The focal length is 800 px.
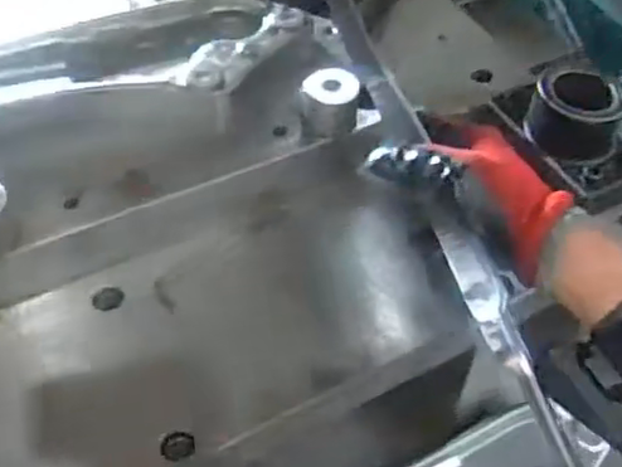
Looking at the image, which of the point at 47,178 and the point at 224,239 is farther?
the point at 224,239

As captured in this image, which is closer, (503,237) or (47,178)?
(503,237)

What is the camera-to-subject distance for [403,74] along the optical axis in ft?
2.415

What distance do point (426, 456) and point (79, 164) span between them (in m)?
0.364

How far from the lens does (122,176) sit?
56.0cm

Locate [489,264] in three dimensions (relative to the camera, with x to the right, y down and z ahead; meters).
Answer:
(0.105, 0.018, 0.466)

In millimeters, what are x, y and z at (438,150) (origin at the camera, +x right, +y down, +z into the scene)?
(81, -53, 503)

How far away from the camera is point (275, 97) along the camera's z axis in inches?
24.72

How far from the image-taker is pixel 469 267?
0.470 meters

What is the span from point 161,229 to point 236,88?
0.391ft

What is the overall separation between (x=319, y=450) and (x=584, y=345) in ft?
0.952

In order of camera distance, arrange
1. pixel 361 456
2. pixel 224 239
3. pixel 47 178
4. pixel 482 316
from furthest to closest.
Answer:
pixel 361 456 > pixel 224 239 > pixel 47 178 > pixel 482 316

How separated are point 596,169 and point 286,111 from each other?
247 mm

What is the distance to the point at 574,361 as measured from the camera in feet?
1.554

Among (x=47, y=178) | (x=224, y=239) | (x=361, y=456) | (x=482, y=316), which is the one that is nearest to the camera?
(x=482, y=316)

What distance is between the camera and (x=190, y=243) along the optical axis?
0.599 metres

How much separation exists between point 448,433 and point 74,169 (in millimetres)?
364

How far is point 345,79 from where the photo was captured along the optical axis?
586 millimetres

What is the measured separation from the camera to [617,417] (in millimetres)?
463

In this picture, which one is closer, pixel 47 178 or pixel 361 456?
pixel 47 178

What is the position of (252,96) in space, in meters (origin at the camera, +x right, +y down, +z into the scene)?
(-0.044, -0.106, 0.618)

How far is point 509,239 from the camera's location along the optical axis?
0.472 meters

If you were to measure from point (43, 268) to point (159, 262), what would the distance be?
0.269ft
